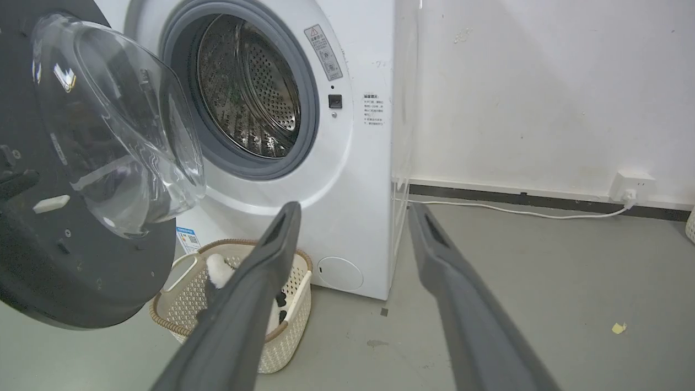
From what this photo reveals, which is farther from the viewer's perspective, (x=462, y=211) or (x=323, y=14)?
(x=462, y=211)

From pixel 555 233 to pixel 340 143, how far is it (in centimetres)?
77.6

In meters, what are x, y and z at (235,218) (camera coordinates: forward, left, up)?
(0.642, 0.265, -0.053)

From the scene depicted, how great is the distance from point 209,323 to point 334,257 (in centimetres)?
55.2

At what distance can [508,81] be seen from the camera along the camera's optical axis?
30.99 inches

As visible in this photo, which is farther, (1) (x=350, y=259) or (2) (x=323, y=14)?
(1) (x=350, y=259)

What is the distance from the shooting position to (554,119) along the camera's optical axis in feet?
2.623

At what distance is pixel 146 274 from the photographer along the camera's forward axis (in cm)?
33.4

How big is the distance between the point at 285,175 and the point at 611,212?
3.435 feet

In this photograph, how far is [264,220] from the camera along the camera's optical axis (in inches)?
24.07

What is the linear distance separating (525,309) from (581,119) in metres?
0.579

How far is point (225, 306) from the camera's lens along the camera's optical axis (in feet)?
0.224

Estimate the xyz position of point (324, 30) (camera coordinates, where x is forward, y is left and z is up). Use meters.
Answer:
(0.389, 0.034, 0.239)

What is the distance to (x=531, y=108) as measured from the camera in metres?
0.804

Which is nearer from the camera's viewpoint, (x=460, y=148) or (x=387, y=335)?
(x=387, y=335)

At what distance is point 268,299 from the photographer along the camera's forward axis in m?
0.080

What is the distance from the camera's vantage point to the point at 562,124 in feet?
2.622
